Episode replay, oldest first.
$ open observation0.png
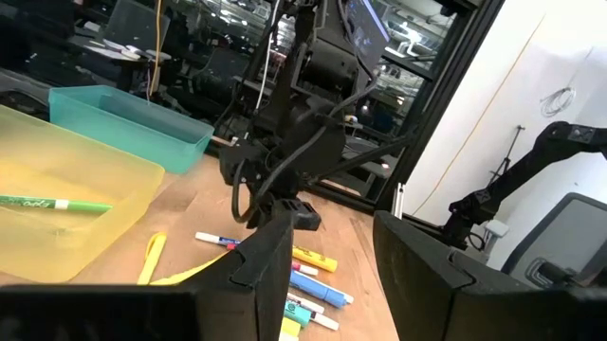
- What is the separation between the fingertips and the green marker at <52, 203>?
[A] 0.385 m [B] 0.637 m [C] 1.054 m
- [A]
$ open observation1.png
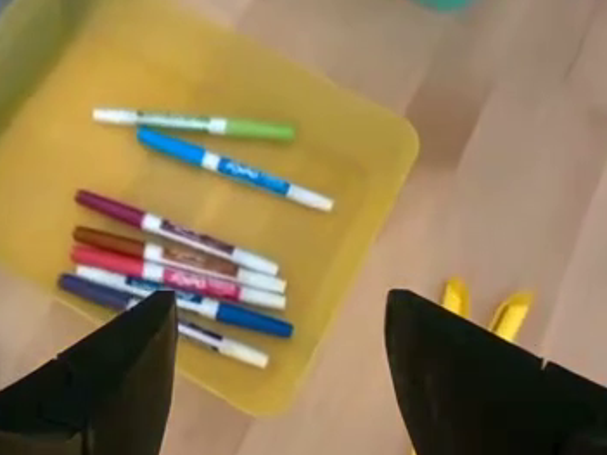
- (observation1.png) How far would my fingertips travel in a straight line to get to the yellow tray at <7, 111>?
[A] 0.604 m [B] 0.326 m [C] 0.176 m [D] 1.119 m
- [B]
